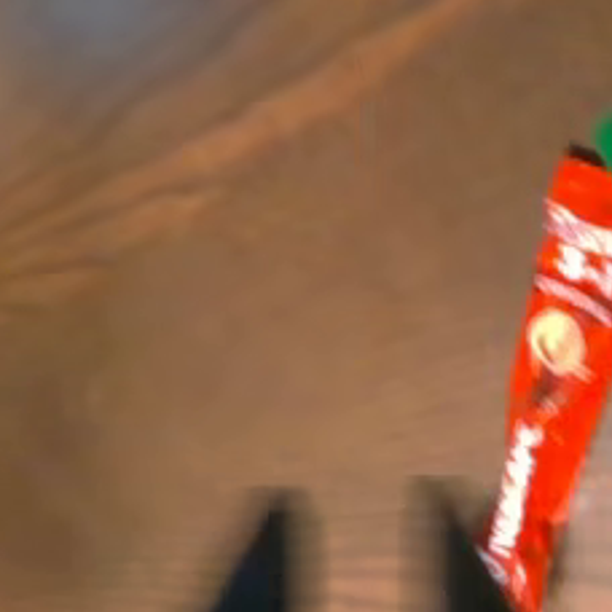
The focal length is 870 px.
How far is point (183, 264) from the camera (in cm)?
36.7
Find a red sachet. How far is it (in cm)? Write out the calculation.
Location: (597, 256)
Endpoints: (511, 381), (603, 399)
Size in pixels = √((603 - 511)² + (399 - 381)²) = 94 px
Actual size ≈ 2.7 cm
Distance = focal length × actual size / size in pixels = 870 × 2.7 / 94 = 25.0 cm
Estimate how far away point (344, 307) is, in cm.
31.1
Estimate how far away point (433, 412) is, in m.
0.297
